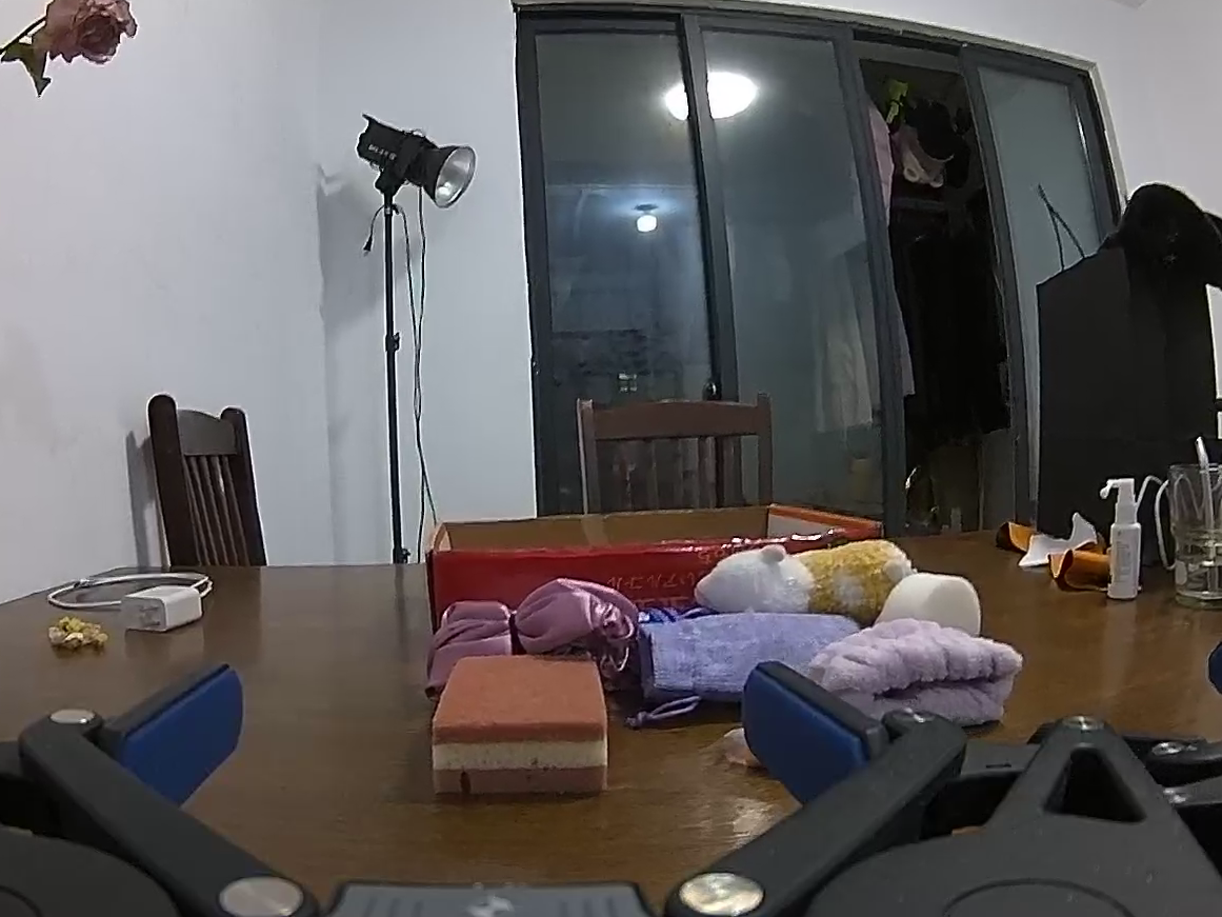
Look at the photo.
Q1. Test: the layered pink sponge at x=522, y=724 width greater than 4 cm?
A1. yes

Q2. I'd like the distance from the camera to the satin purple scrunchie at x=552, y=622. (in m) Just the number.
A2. 0.390

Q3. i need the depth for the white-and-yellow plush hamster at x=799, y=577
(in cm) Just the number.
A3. 44.7

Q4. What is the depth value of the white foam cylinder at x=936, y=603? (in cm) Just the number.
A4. 36.5

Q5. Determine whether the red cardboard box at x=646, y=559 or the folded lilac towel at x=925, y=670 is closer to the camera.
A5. folded lilac towel

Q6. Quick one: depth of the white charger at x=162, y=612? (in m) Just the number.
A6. 0.589

